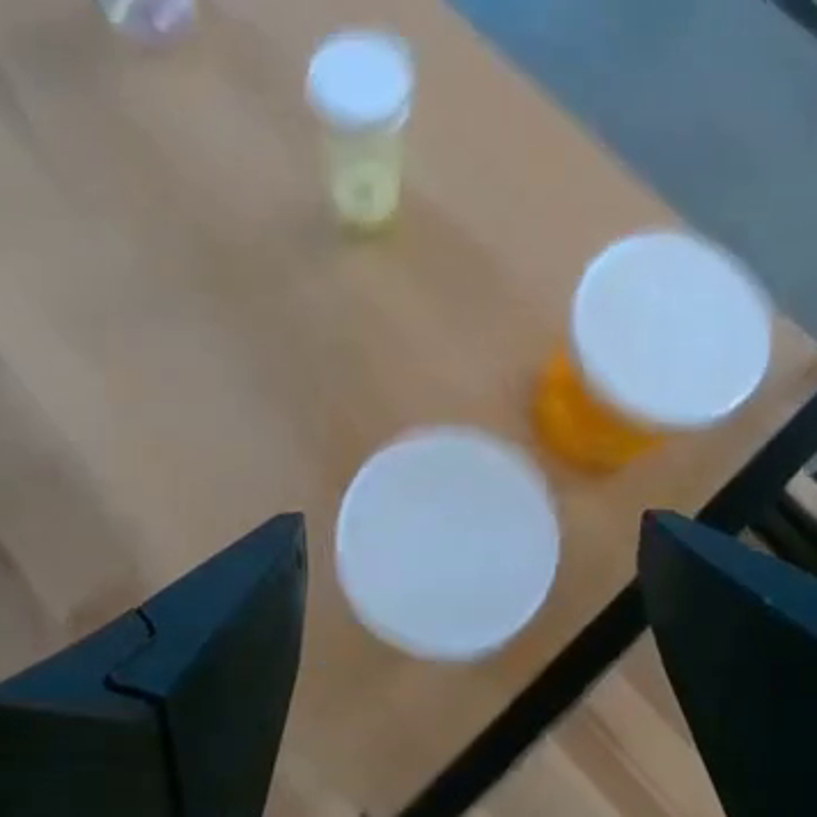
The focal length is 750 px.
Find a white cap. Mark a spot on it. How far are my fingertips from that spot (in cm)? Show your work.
Where the fingertips would meet: pixel (487, 541), depth ≈ 10.9 cm
White cap: pixel (448, 519), depth ≈ 14.9 cm
Ahead = object depth − fingertip depth = 14.9 − 10.9 = 4.0 cm
Right of the fingertips ≈ -0.4 cm
Down from the fingertips ≈ 0.2 cm
Straight-line distance = √(ahead² + right² + down²) = √(4.0² + (-0.4)² + 0.2²) = 4.0 cm
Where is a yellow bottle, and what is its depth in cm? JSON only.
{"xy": [361, 72], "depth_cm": 18.3}
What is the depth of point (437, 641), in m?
0.140
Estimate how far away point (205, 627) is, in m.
0.070
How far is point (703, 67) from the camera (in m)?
1.438
